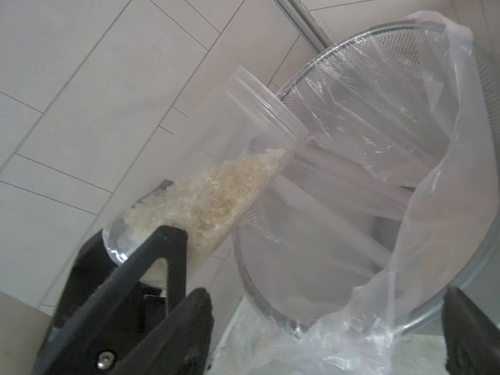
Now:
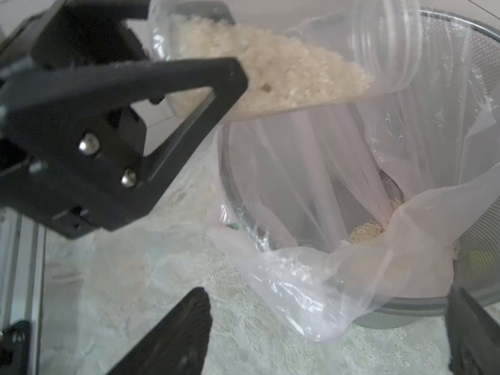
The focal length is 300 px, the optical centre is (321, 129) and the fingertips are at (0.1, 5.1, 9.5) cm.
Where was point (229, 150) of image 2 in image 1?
[247, 269]
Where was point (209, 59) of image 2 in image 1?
[147, 238]
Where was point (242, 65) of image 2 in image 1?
[174, 223]
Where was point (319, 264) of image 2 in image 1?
[338, 324]
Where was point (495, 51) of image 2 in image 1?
[400, 36]
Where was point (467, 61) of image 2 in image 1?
[388, 58]
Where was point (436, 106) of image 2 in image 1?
[395, 105]
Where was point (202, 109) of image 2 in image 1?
[167, 275]
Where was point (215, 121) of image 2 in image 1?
[183, 275]
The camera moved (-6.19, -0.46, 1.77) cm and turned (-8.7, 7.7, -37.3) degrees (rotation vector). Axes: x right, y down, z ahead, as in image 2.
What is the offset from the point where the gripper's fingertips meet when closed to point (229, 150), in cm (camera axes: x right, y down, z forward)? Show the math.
Match in image 1: (247, 269)
Lens distortion: small, but non-square pixels can throw off triangulation
Estimated depth: about 22.7 cm
Right of the camera: about -6.9 cm
Down from the camera: about 1.4 cm
Offset = (right, down, depth) - fingertips = (-6.9, 1.4, 22.7) - (0.1, 5.1, 9.5) = (-7.0, -3.7, 13.2) cm
Is that point where the fingertips would close? no
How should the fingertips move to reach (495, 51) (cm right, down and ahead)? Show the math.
Match in image 1: (400, 36)
Lens distortion: small
Without the rotation = (400, 36) rotated by (8.7, -7.7, 37.3) degrees = (418, 48)
Disparity in x = 418 - 495 = -77 px
Pixels from centre = 418 - 321 = 97 px
Depth = (focal length * move right - pixels from centre * move ahead) / disparity = (300 * (-6.19) - 97 * 1.77) / (-77) = (-1857 - 171.69) / (-77) = -2028.69 / (-77) = 26.3 cm
Right of the camera: about 15.3 cm
Down from the camera: about -6.4 cm
Offset = (right, down, depth) - fingertips = (15.3, -6.4, 26.3) - (0.1, 5.1, 9.5) = (15.2, -11.5, 16.8) cm
Is that point where the fingertips would close? no
